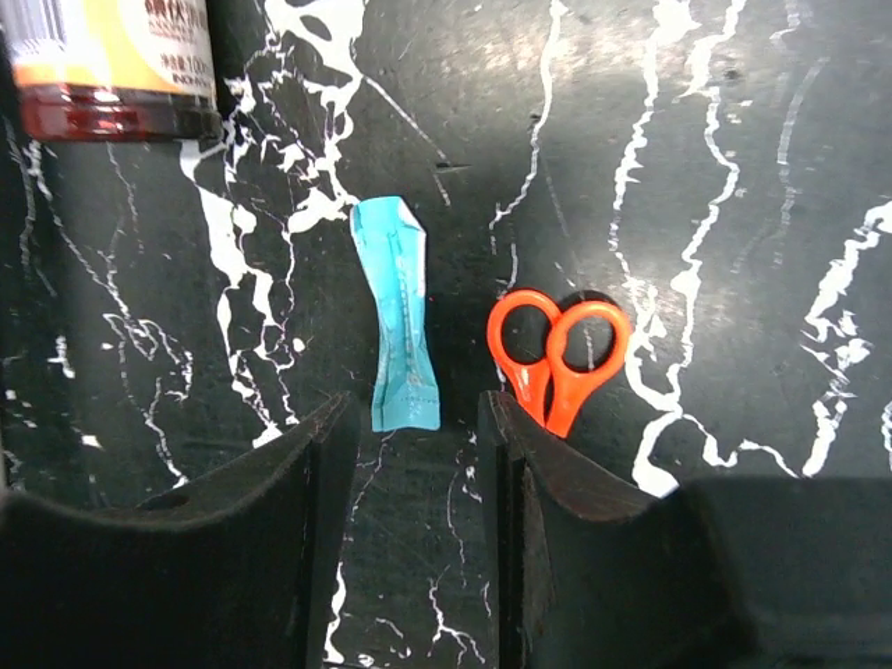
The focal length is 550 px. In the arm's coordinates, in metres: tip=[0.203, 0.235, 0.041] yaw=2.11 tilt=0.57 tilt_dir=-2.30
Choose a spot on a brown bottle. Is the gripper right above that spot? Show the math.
Brown bottle: at (106, 70)
Spot straight below the gripper: (434, 365)
Offset right in the picture ≈ -0.067 m
Offset up in the picture ≈ 0.079 m
Picture right, in the arm's axes = (cos(yaw), sin(yaw)) = (cos(2.11), sin(2.11)) = (-0.513, 0.858)
Picture up, in the arm's axes = (-sin(yaw), cos(yaw)) = (-0.858, -0.513)
Move = offset right * picture right + offset up * picture up = -0.067 * (-0.513, 0.858) + 0.079 * (-0.858, -0.513) = (-0.033, -0.098) m
Target = tip + move = (0.203, 0.235) + (-0.033, -0.098) = (0.170, 0.137) m
Length of the move = sqrt((-0.033)^2 + (-0.098)^2) = 0.103 m
Lined up (within 0.02 m)? 0.103 >= 0.02, so no
